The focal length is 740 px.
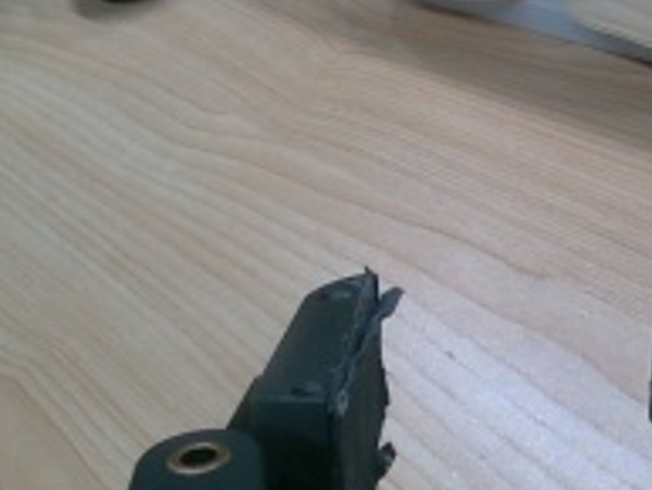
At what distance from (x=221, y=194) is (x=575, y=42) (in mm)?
138

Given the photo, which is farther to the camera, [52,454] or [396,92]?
[396,92]

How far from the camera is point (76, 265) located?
280 millimetres

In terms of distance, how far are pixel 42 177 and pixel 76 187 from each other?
0.022 metres

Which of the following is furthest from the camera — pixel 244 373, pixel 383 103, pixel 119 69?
pixel 119 69

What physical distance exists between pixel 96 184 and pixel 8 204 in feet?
0.131

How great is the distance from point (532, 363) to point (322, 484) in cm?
12.3

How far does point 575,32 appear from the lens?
252 mm

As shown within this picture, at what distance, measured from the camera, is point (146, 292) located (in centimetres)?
25.7

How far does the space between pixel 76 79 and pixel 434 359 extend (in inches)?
9.54

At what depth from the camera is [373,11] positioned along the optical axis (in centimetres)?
31.2

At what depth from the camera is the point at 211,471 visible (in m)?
0.070

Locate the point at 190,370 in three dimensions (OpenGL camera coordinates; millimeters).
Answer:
(-39, -38, -229)

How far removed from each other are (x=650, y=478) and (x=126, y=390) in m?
0.154

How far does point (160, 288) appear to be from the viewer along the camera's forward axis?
25.6cm

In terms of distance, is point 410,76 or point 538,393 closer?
point 538,393

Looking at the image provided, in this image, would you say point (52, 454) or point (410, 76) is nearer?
point (52, 454)

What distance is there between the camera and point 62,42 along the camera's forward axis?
1.290 ft

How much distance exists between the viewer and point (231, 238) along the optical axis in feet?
0.847

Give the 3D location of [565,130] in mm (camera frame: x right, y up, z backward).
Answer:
(78, 37, -231)

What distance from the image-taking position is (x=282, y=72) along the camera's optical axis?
30.8 cm

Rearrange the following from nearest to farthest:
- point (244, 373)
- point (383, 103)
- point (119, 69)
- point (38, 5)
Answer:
point (244, 373) < point (383, 103) < point (119, 69) < point (38, 5)

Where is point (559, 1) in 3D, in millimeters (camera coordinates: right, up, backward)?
(82, 86, -253)
